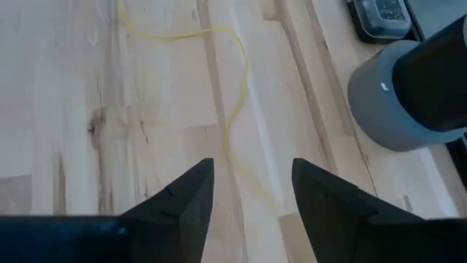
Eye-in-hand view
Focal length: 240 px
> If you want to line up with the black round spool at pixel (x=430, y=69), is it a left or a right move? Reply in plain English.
The lateral correction needed for the black round spool at pixel (x=430, y=69) is to the right.
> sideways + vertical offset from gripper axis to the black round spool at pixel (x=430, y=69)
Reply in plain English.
The sideways and vertical offset from the gripper's axis to the black round spool at pixel (x=430, y=69) is 7.2in right and 1.2in up.
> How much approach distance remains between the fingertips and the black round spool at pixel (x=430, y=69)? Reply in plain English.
The axial distance from the jaws to the black round spool at pixel (x=430, y=69) is 5.6in.
